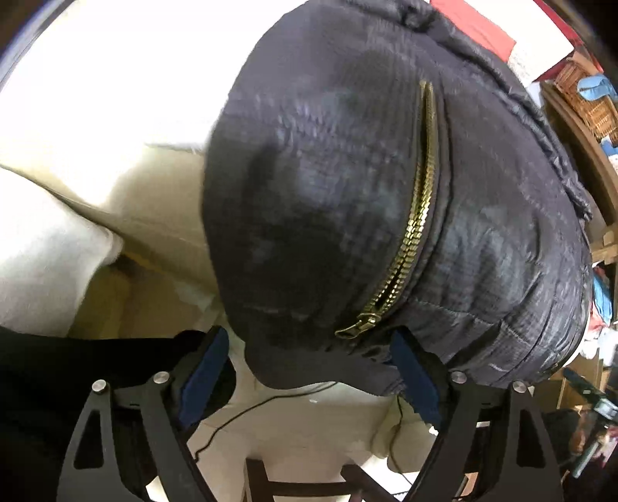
1. Is pixel (355, 462) nearer to the point the photo was taken from than the dark quilted jacket at (327, 173)?
No
2. Please report the distance between the lens and the gold zipper at (421, 216). Measure in cm.
9.6
3. Please compute the straight-line distance between the gold zipper at (421, 216) and the dark quilted jacket at (327, 173). Measure in cm.
4.6
4. Which is the more distant of pixel (420, 131) and pixel (182, 311)?
pixel (182, 311)
